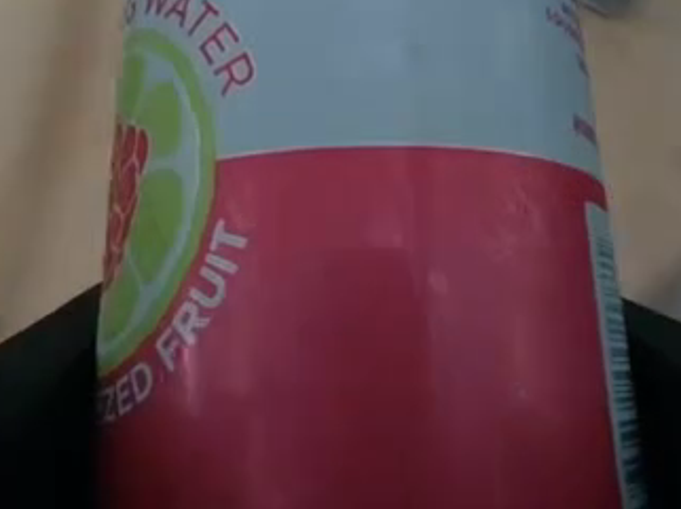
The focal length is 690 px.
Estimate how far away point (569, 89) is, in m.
0.077
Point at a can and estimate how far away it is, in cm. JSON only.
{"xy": [369, 402], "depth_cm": 6.0}
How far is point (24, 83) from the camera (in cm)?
41.9
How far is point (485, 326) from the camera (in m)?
0.063
